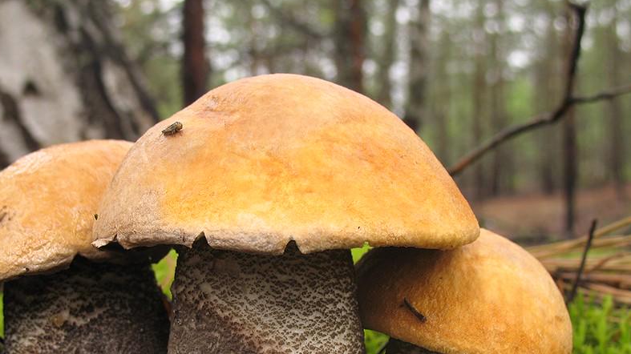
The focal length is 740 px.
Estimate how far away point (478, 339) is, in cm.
23.6
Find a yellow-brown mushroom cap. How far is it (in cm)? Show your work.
Position in the image: (284, 176)
Opposite edges: (116, 173), (451, 179)
Size in the image = √((451 - 116)² + (179 - 173)²) = 335 px
Real size ≈ 9.7 cm
Distance from the camera = focal length · real size / size in the image = 740 · 9.7 / 335 = 21.4 cm
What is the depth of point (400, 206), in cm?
20.8
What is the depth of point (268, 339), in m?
0.236
